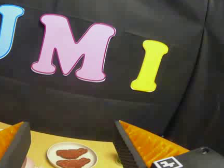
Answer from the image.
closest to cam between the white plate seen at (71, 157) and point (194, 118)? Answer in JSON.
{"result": "white plate seen at (71, 157)"}
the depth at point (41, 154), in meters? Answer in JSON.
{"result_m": 0.585}
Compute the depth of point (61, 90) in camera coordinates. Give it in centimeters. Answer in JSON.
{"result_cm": 79.5}
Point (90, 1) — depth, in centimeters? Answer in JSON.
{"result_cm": 69.7}
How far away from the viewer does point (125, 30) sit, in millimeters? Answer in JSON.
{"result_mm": 793}
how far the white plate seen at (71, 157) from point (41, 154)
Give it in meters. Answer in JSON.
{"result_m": 0.121}
